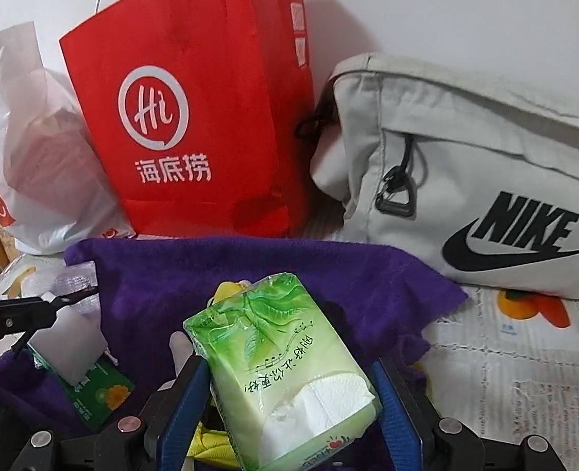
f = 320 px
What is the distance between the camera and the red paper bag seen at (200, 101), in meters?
0.243 m
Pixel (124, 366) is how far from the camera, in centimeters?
21.8 cm
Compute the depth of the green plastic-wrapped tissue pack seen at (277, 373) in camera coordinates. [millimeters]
102 mm
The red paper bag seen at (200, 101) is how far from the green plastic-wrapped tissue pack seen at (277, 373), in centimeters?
22.6 cm
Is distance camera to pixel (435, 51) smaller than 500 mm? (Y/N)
Y
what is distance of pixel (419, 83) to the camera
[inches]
7.9 in
